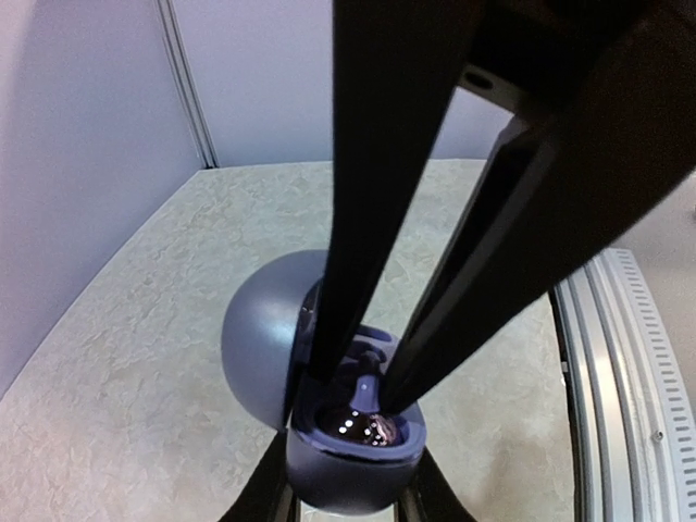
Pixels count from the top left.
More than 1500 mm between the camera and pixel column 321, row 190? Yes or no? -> no
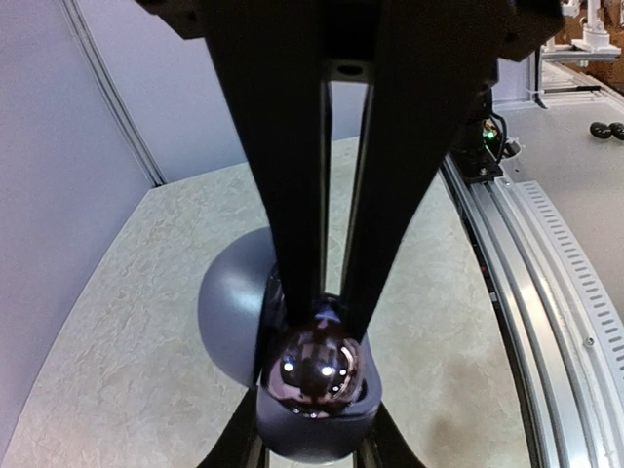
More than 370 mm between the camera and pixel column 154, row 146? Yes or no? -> yes
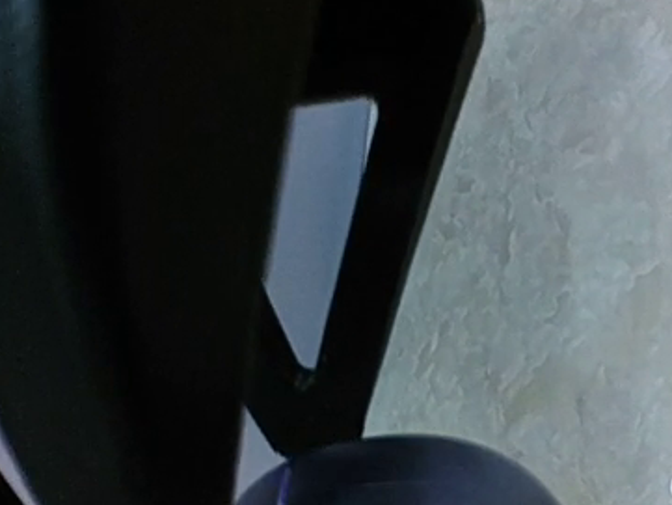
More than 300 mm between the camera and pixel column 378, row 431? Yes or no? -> yes
